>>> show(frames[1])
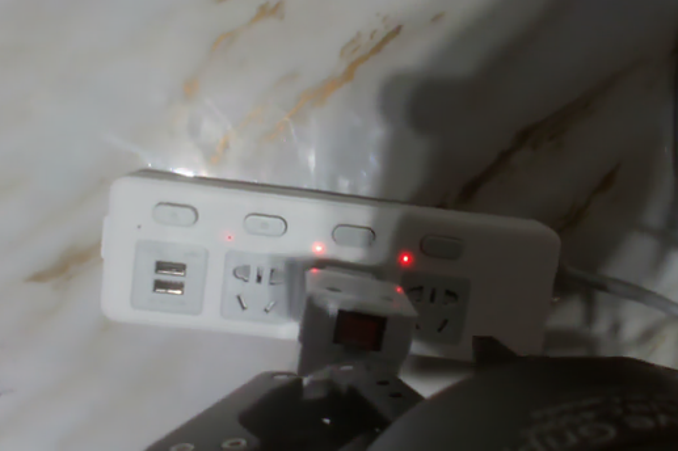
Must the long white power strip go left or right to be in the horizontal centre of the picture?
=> right
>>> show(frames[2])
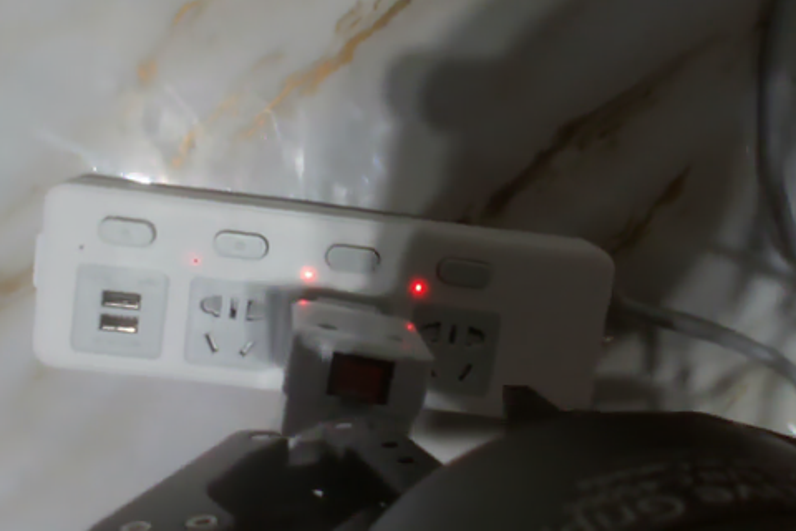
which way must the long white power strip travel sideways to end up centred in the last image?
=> right
